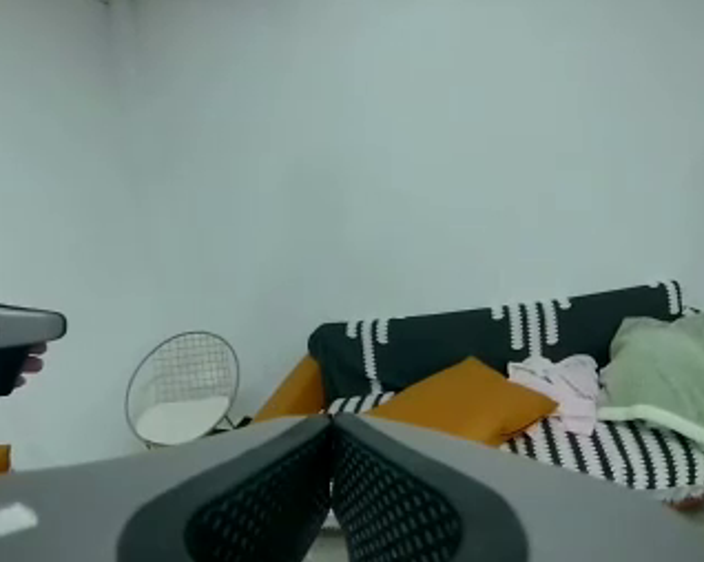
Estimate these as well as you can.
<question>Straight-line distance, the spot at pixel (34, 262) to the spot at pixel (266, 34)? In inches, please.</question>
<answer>55.5 in</answer>
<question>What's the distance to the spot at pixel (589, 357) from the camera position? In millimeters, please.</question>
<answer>1148 mm</answer>
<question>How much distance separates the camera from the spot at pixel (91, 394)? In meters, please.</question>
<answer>1.238 m</answer>
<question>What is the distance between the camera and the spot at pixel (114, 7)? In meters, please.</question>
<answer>1.298 m</answer>
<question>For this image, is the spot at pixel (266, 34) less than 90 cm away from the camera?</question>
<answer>no</answer>
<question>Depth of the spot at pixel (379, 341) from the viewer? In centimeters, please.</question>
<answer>141.5 cm</answer>
